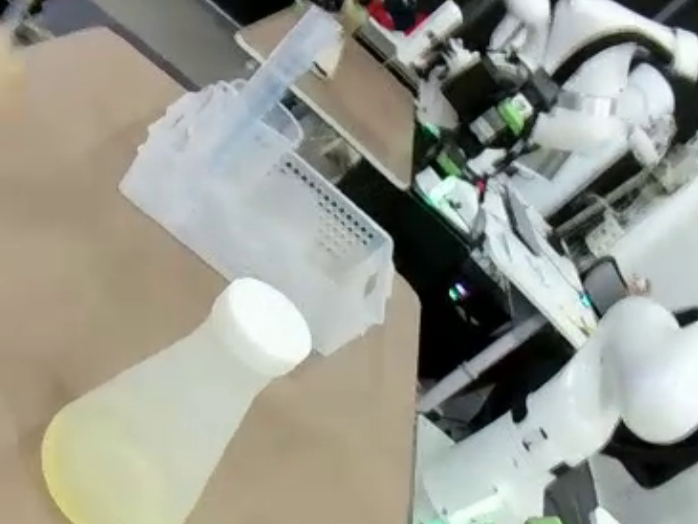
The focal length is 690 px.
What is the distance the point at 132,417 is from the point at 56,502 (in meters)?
0.082

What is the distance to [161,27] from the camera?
11.435 feet

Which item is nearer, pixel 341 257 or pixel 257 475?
pixel 257 475

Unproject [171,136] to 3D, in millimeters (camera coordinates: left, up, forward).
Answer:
(162, 118, 619)

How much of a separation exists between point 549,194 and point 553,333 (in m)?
1.014

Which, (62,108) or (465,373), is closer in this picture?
(62,108)

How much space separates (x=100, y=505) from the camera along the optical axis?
1.153 ft

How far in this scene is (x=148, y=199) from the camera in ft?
2.070

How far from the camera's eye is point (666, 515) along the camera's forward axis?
2.446 meters

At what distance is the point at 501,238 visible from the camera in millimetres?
2063

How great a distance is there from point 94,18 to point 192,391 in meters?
3.110

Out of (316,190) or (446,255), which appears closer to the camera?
(316,190)

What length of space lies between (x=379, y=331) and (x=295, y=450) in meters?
0.286

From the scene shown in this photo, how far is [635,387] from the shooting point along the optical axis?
0.724 m

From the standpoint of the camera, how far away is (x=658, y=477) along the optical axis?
2269mm

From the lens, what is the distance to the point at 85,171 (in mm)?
612

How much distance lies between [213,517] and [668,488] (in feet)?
8.640

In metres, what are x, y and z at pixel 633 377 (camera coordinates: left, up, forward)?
(-0.324, -0.124, 0.732)

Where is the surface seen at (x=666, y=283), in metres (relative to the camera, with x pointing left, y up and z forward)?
(-1.843, -0.089, 3.742)

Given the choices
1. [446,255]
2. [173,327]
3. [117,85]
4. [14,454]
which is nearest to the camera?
[14,454]

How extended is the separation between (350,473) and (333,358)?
14.7 cm

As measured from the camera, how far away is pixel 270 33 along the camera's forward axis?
1817 millimetres

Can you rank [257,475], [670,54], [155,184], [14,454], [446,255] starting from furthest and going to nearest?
[446,255] → [670,54] → [155,184] → [257,475] → [14,454]
